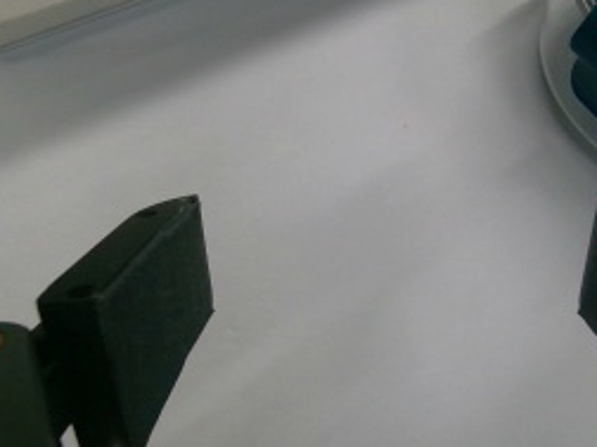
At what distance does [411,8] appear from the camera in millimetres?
239

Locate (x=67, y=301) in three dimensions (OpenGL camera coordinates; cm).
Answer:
(-3.0, -1.1, -7.2)

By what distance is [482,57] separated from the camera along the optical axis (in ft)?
0.754

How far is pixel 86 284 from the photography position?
0.076 metres

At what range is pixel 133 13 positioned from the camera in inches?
8.95

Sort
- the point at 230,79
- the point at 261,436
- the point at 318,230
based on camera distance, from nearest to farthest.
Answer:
the point at 261,436
the point at 318,230
the point at 230,79

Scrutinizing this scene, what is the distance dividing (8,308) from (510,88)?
21.3cm

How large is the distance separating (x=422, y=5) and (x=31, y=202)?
185 mm

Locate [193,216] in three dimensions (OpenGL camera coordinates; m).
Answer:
(-0.019, 0.001, -0.099)

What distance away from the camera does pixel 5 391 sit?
0.065 metres

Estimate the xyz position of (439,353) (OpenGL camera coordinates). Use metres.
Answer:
(0.049, -0.046, -0.174)

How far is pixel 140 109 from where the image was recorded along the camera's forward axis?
209 mm

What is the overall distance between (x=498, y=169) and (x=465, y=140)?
0.060ft

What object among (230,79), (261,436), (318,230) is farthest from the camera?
(230,79)

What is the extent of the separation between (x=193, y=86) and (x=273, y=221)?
0.067 metres

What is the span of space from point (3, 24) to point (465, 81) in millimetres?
184

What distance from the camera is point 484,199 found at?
0.200m

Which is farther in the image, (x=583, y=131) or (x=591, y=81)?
(x=583, y=131)

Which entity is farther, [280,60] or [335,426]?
[280,60]

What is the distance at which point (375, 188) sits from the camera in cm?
20.0

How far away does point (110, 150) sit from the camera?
20.1 centimetres

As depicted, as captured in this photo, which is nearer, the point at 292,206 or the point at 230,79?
the point at 292,206

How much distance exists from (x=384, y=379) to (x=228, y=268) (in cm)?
6.6
